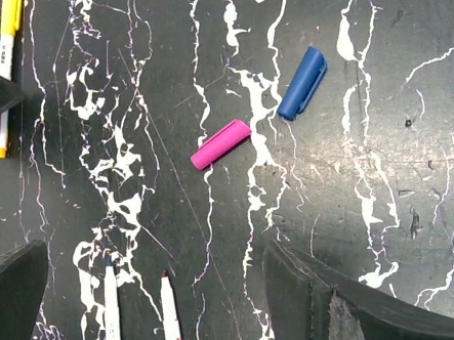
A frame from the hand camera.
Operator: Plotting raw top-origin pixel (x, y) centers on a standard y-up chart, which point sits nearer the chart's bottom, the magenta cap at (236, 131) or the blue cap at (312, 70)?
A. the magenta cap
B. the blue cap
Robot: B
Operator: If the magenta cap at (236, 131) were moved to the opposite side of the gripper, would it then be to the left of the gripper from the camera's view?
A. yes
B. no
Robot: A
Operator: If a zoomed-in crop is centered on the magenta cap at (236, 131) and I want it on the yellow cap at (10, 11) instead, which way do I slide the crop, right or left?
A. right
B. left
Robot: B
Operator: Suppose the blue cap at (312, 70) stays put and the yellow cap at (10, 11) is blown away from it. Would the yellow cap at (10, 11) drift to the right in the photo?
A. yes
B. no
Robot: B
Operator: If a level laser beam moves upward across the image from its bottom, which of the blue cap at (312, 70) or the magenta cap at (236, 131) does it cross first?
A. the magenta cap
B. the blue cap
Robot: A
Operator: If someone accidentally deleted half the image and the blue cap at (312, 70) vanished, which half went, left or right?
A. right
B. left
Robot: A
